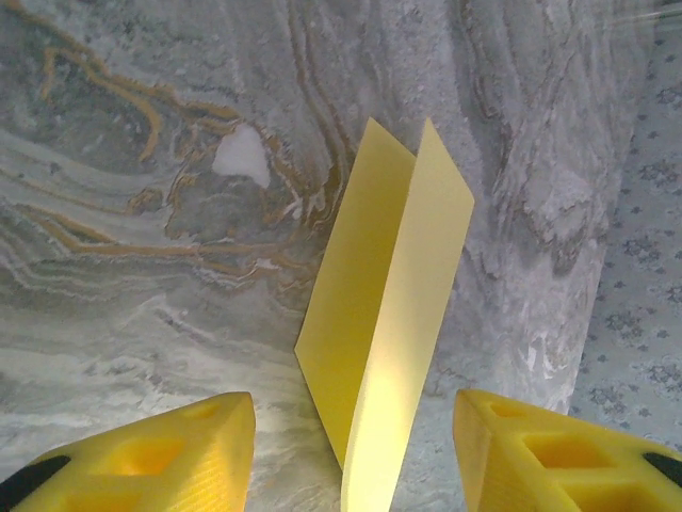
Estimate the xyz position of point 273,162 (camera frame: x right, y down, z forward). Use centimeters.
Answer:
(-2.5, -3.2, 14.1)

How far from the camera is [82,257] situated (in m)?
0.104

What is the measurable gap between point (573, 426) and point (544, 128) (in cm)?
30.1

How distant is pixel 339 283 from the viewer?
173 mm

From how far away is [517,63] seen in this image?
0.872ft

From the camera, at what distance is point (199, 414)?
0.260 ft

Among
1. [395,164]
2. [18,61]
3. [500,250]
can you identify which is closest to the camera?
[18,61]

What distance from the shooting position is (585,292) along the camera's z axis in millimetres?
519

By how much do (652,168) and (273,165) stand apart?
27.06 inches

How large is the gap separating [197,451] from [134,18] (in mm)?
102

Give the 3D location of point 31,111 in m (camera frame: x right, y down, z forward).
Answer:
(-0.070, -0.032, 0.091)

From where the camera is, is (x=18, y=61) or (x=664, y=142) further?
(x=664, y=142)

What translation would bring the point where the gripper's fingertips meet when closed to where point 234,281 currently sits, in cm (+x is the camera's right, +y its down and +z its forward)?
(-3.8, -2.7, 4.5)

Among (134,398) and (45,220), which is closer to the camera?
(45,220)

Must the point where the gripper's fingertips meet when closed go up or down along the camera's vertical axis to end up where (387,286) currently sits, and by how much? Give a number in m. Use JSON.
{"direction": "up", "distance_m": 0.025}

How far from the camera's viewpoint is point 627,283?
24.57 inches

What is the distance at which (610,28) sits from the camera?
15.83 inches

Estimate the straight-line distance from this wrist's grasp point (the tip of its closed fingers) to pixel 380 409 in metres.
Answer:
0.077

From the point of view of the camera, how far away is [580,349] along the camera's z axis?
1.819ft

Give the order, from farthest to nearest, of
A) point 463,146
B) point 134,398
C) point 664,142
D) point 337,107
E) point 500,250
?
point 664,142
point 500,250
point 463,146
point 337,107
point 134,398

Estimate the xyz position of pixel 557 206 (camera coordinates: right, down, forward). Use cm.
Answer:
(19.2, -4.6, 37.8)

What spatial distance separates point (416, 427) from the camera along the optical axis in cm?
25.2

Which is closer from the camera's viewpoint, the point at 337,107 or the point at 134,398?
the point at 134,398

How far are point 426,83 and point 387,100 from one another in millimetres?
32

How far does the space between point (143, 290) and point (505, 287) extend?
0.269 meters

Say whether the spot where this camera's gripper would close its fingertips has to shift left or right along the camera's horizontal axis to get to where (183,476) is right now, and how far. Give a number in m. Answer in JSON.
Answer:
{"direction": "left", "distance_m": 0.024}

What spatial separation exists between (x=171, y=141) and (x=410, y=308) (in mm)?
105
